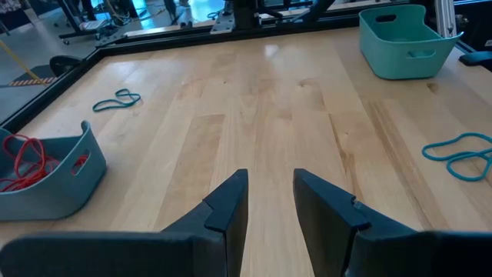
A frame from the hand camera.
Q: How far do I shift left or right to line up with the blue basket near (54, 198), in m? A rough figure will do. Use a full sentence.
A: To line the gripper up with the blue basket near (54, 198), it needs to move 0.19 m to the left.
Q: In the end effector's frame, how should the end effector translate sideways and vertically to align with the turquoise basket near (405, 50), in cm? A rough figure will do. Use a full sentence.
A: The alignment correction needed for the turquoise basket near (405, 50) in the gripper frame is 19 cm to the right and 6 cm up.
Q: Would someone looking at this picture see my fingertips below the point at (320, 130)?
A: Yes.
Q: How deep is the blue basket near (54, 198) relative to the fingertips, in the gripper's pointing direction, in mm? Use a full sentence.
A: Moving straight along its axis, the tool tip reaches the level of the blue basket near (54, 198) after 104 mm.
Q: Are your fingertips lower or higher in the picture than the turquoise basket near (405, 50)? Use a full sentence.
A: The fingertips are lower in the picture.
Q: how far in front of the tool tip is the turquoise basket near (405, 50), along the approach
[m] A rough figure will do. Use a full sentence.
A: Ignoring sideways offset, the turquoise basket near (405, 50) is ahead of the fingertips along the gripper's axis by 0.25 m.
